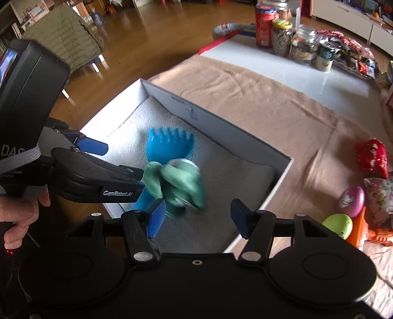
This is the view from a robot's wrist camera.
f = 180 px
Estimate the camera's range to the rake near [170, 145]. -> Approximately 32.4 centimetres.
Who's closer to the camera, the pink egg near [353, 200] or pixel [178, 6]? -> The pink egg near [353, 200].
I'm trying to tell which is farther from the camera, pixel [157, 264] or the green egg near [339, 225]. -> The green egg near [339, 225].
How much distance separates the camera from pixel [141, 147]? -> Approximately 35.3 centimetres.
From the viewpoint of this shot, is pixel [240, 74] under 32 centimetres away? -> No.
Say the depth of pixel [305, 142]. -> Approximately 32.4 centimetres.
